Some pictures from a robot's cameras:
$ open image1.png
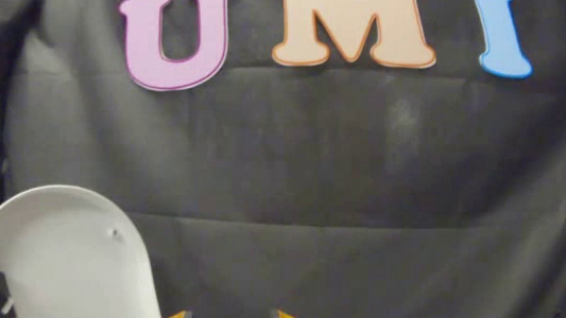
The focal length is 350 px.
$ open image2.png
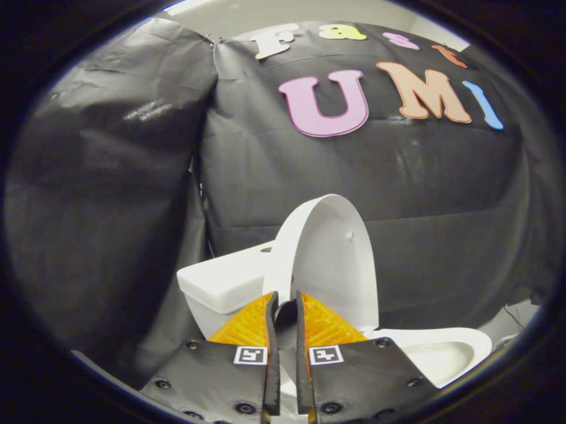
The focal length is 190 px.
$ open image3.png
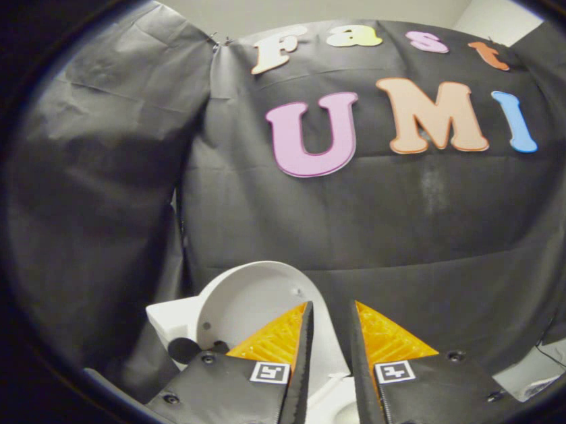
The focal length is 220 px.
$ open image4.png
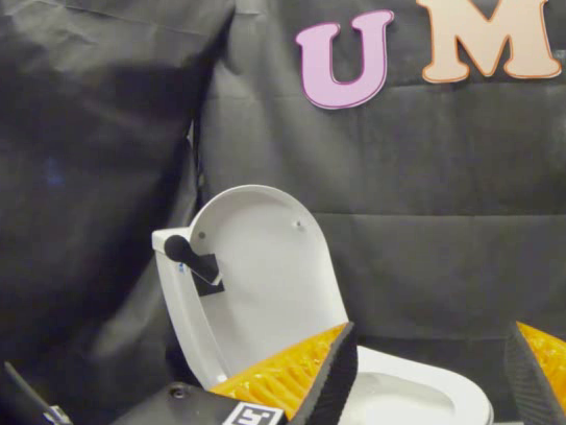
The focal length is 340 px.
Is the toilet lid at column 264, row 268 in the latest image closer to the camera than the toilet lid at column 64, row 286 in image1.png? No
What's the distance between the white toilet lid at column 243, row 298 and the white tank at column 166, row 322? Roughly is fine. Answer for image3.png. Roughly 5 inches
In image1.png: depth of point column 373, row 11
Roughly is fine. Roughly 25 inches
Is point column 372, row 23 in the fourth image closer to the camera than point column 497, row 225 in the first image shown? No
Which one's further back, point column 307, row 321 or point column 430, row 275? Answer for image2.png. Point column 430, row 275
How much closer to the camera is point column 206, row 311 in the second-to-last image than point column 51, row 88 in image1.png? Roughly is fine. 18 inches
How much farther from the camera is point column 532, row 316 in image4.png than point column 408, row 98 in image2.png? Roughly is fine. 8 inches
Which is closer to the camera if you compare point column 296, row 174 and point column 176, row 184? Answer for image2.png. Point column 176, row 184
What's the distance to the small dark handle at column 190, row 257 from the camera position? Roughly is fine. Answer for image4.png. Roughly 21 inches
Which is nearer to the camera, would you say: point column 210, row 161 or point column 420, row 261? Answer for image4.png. Point column 420, row 261
